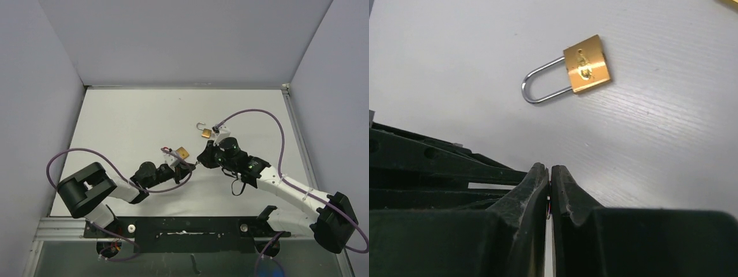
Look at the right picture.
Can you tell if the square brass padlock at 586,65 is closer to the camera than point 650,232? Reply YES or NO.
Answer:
NO
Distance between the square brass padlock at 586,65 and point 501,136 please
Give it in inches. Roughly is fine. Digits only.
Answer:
6
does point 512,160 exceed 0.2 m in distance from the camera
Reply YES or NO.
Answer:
YES
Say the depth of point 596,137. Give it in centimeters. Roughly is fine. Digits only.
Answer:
28
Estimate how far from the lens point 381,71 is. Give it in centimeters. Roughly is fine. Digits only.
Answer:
50
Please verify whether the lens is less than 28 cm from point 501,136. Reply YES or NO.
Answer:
NO
